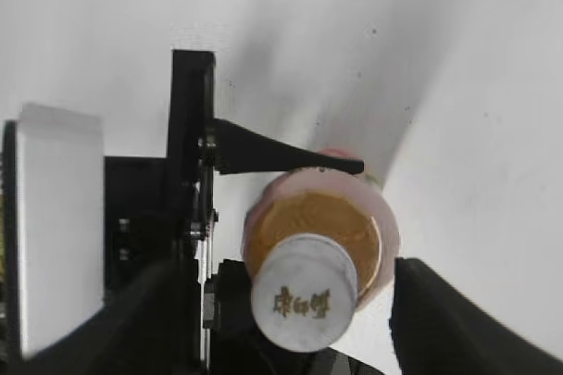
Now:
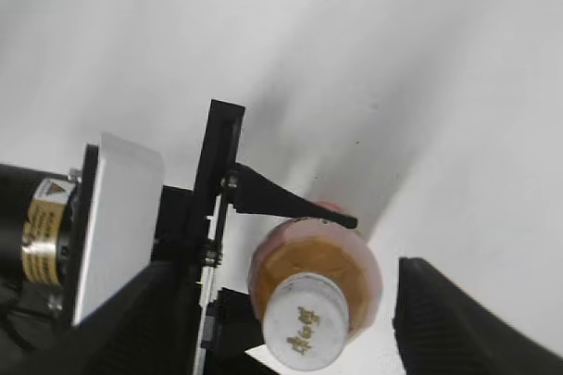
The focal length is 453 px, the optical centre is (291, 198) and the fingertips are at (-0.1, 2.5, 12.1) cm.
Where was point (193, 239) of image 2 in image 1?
[172, 211]
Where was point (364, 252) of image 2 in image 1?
[373, 199]
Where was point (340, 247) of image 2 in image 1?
[341, 198]
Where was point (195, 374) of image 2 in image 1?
[203, 356]
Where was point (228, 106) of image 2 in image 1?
[194, 55]
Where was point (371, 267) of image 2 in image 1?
[383, 215]
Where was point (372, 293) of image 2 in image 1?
[387, 245]
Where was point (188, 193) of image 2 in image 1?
[157, 161]
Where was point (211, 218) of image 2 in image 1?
[195, 184]
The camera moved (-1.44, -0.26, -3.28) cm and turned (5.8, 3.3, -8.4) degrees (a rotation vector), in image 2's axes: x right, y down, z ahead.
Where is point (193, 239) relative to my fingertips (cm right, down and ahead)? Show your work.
Same point in image 1: (172, 211)
Lens distortion: small
Corrected for the turn = (172, 211) rotated by (-5.8, -3.3, 8.4) degrees = (139, 238)
Shift in x = 139 − 193 = -54 px
Pixels from centre = 139 − 291 = -152 px
Depth = (focal length × move right − pixels from centre × move ahead) ÷ shift = (453 × (-1.44) − (-152) × (-3.28)) ÷ (-54) = (-652.32 − 498.56) ÷ (-54) = -1150.88 ÷ (-54) = 21.3 cm
Right of the camera = (x − centre x) × depth ÷ focal length = (193 − 291) × 21.3 ÷ 453 = -4.6 cm
Down from the camera = (y − centre y) × depth ÷ focal length = (239 − 198) × 21.3 ÷ 453 = 1.9 cm
Offset = (right, down, depth) − fingertips = (-4.6, 1.9, 21.3) − (-0.1, 2.5, 12.1) = (-4.5, -0.6, 9.2) cm
If I closed now, would that point be between the fingertips? no
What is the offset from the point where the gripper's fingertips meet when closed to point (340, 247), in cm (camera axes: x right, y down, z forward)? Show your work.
Same point in image 1: (341, 198)
Lens distortion: small
Corrected for the turn = (341, 198) rotated by (-5.8, -3.3, 8.4) degrees = (311, 249)
Shift in x = 311 − 340 = -29 px
Pixels from centre = 311 − 291 = 20 px
Depth = (focal length × move right − pixels from centre × move ahead) ÷ shift = (453 × (-1.44) − 20 × (-3.28)) ÷ (-29) = (-652.32 − (-65.6)) ÷ (-29) = -586.72 ÷ (-29) = 20.2 cm
Right of the camera = (x − centre x) × depth ÷ focal length = (340 − 291) × 20.2 ÷ 453 = 2.2 cm
Down from the camera = (y − centre y) × depth ÷ focal length = (247 − 198) × 20.2 ÷ 453 = 2.2 cm
Offset = (right, down, depth) − fingertips = (2.2, 2.2, 20.2) − (-0.1, 2.5, 12.1) = (2.3, -0.3, 8.1) cm
If I closed now, would that point be between the fingertips? no
